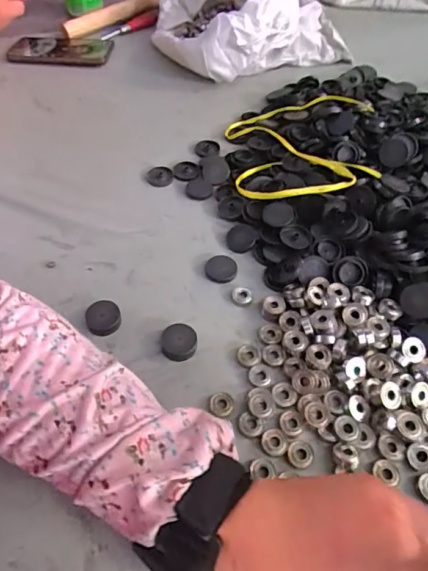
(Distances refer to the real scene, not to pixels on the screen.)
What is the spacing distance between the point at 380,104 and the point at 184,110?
0.272 metres

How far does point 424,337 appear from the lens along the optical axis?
0.417m

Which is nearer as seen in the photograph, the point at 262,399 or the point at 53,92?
the point at 262,399

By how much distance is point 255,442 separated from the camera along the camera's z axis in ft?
1.220

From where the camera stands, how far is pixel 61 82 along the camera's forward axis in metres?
0.682

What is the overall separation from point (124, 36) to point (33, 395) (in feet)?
2.293

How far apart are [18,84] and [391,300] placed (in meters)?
0.615

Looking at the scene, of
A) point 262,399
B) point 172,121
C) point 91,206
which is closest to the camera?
point 262,399

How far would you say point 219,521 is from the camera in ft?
0.790

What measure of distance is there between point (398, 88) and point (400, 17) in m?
0.309

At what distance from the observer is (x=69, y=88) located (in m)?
0.662

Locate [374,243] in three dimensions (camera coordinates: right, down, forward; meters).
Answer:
(0.162, -0.043, 0.457)

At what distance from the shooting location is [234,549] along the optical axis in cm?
23.7

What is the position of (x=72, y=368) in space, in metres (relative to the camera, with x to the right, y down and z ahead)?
(-0.089, 0.052, 0.284)

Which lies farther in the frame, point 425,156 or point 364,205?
point 425,156

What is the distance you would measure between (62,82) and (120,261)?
0.377 metres

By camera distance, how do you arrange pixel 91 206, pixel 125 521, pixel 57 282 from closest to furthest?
pixel 125 521 → pixel 57 282 → pixel 91 206

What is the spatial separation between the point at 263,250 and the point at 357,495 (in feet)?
0.922

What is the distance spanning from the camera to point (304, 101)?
618mm

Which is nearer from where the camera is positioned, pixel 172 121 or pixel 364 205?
pixel 364 205

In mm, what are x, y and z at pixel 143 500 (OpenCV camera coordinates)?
(-38, 114, 243)

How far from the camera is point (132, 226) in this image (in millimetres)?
505

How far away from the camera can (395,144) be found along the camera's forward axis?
0.508 m
